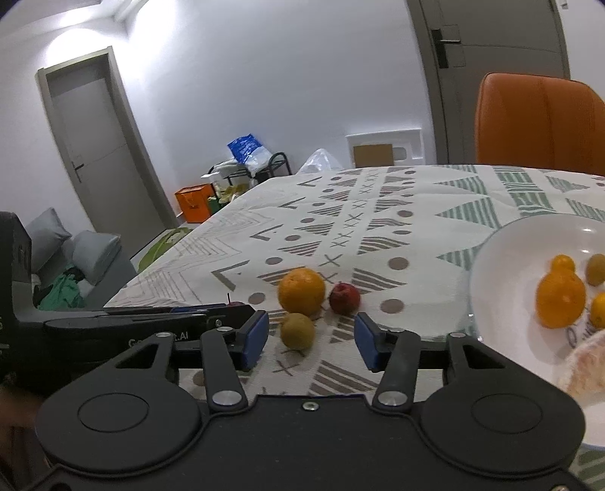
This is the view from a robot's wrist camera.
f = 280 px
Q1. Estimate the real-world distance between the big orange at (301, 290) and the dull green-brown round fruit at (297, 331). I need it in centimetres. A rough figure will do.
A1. Straight line: 3 centimetres.

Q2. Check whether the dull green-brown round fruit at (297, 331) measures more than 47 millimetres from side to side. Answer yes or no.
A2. no

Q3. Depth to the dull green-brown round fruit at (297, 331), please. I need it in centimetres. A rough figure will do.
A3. Somewhere near 19 centimetres.

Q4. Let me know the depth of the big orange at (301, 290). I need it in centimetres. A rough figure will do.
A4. 21 centimetres.

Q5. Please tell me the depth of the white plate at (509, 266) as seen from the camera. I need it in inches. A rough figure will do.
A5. Maybe 7 inches.

